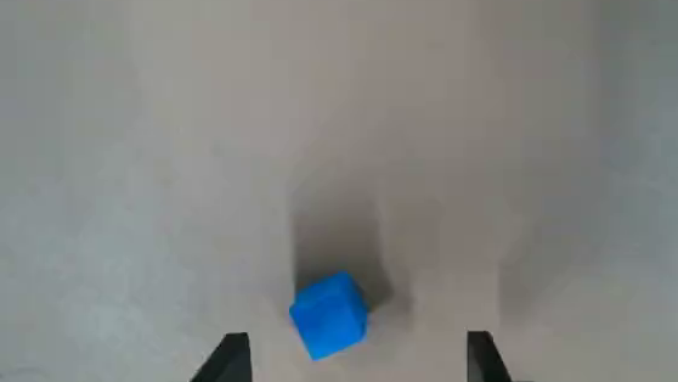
In this wrist-cam shot, is the small blue magnetic cube located at (328, 315) on the left or the right side of the fingers? Reply in plain English.

From the hand's current position, the small blue magnetic cube located at (328, 315) is to the left.

